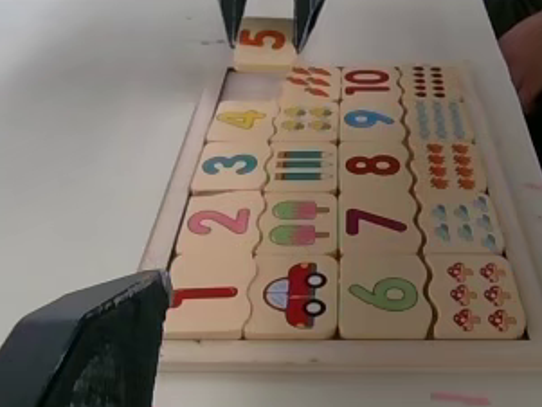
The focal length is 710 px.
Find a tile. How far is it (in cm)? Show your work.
Location: (294, 294)
Edges: (251, 298), (337, 298)
Apparent span = 337 − 251 = 86 px
Physical span ≈ 2.7 cm
Distance = focal length × physical span / apparent span = 710 × 2.7 / 86 = 22.3 cm
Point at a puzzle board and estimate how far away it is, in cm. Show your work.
Location: (337, 231)
Edges: (157, 218), (515, 218)
Apparent span = 515 − 157 = 358 px
Physical span ≈ 13.0 cm
Distance = focal length × physical span / apparent span = 710 × 13.0 / 358 = 25.8 cm
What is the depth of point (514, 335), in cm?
21.1
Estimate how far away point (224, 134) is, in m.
0.301
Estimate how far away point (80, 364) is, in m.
0.070
